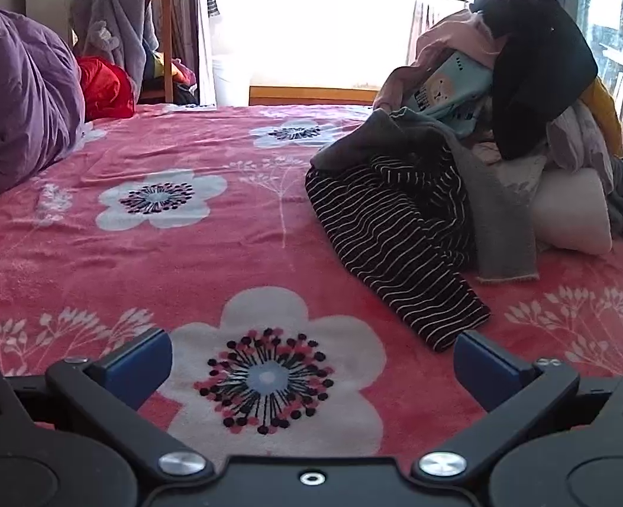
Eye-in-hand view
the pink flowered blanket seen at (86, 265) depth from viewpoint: 50.9 centimeters
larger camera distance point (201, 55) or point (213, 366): Point (201, 55)
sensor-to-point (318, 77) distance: 345.3 centimeters
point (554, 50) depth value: 54.3 centimeters
